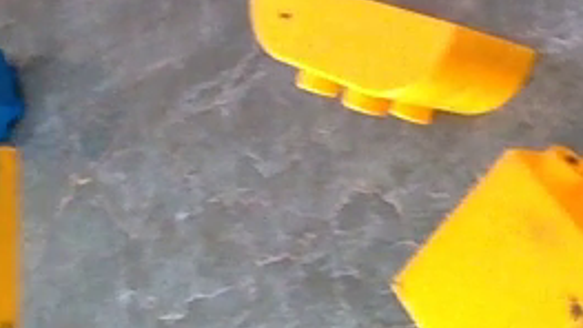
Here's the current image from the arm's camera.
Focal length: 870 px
Q: If the wrist camera rolled 180 degrees about its lens axis, on which side of the yellow studded lego at (x=402, y=63) would the yellow block at (x=544, y=269) appear, right or left?
A: Left
Q: Printed on a clear overhead transparency and flipped over, which side of the yellow block at (x=544, y=269) would the yellow studded lego at (x=402, y=63) show up on, right or left?
A: Right
